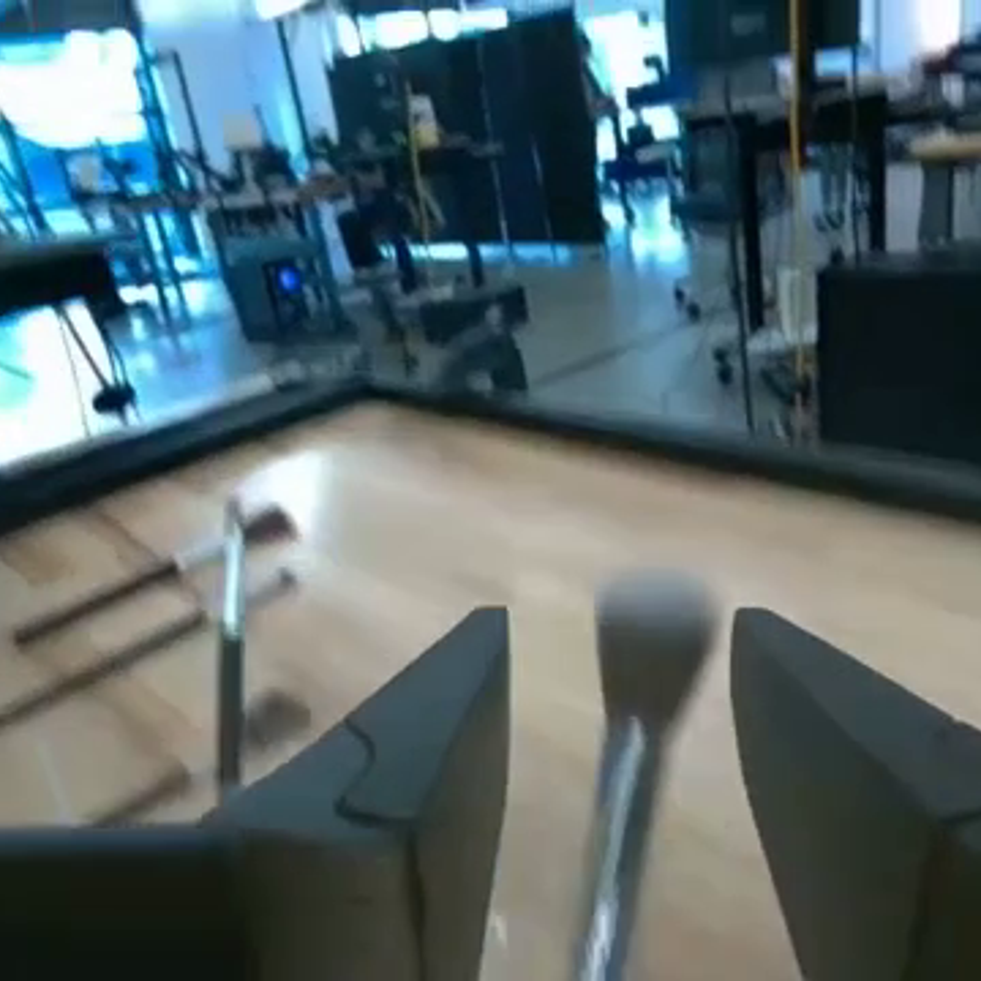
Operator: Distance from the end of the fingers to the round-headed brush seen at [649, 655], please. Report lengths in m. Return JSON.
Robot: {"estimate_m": 0.034}
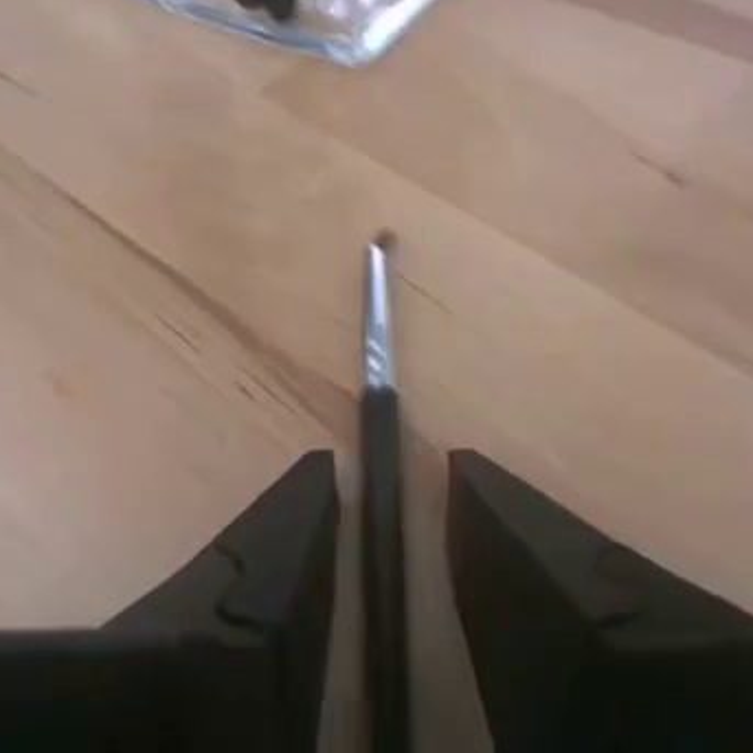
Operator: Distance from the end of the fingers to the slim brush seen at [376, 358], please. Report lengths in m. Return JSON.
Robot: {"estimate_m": 0.020}
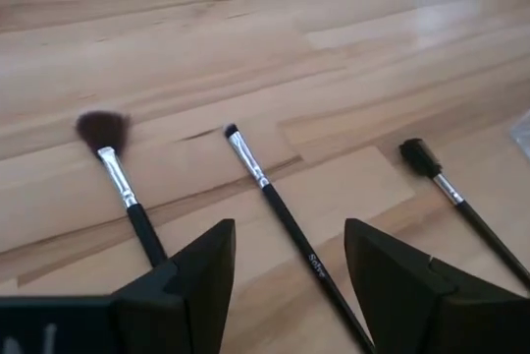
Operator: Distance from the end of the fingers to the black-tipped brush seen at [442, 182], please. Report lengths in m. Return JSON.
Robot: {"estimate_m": 0.142}
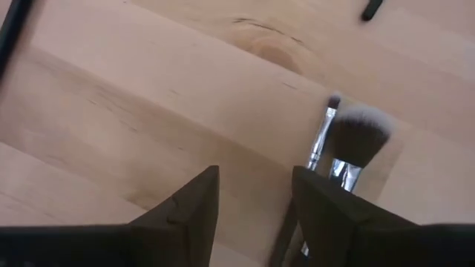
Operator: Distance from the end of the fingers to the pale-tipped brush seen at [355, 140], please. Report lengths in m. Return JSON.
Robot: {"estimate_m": 0.047}
